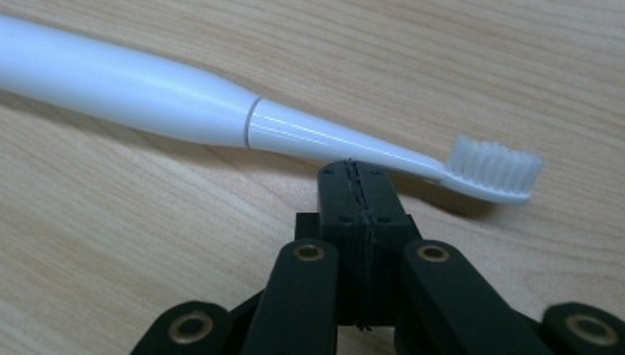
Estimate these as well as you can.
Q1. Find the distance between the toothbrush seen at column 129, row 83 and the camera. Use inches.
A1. The camera is 4.6in from the toothbrush seen at column 129, row 83.

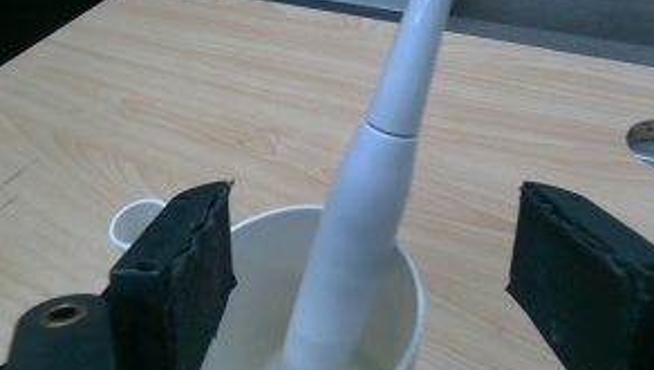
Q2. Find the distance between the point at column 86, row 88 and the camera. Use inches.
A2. The camera is 16.5in from the point at column 86, row 88.

